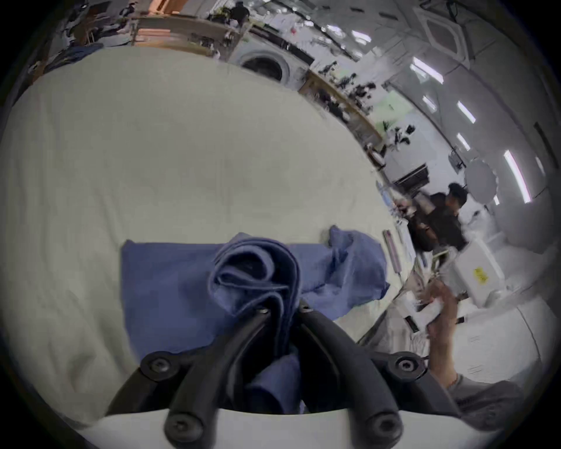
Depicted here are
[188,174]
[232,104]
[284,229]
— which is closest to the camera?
[188,174]

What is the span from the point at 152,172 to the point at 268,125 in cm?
27.0

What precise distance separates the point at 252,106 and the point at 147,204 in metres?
0.340

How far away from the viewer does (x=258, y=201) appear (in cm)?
22.8

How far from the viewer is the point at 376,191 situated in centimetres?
58.6

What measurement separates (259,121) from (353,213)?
303 millimetres

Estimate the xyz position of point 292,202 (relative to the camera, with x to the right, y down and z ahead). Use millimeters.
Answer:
(19, -36, 266)

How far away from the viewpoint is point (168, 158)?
0.174 meters

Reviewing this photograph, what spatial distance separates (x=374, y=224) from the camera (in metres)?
0.436

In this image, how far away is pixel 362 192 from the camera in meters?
0.474

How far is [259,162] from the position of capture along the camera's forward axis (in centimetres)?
26.1

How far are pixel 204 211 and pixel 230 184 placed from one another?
0.188ft

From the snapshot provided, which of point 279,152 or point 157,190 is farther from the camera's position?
point 279,152

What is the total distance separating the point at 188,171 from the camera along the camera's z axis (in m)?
0.185

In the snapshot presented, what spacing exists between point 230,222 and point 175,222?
64 millimetres

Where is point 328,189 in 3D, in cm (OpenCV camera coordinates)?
(10.6, -7.8, 35.2)

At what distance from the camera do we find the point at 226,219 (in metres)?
0.189

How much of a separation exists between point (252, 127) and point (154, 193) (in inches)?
9.13

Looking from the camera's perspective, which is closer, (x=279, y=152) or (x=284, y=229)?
(x=284, y=229)

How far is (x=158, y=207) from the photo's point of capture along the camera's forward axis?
0.485 ft

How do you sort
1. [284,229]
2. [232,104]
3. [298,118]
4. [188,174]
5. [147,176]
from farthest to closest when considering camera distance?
[298,118], [232,104], [284,229], [188,174], [147,176]

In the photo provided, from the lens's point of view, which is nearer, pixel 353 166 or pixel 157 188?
pixel 157 188

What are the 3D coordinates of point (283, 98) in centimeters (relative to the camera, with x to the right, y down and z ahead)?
(1.1, -45.7, 48.7)
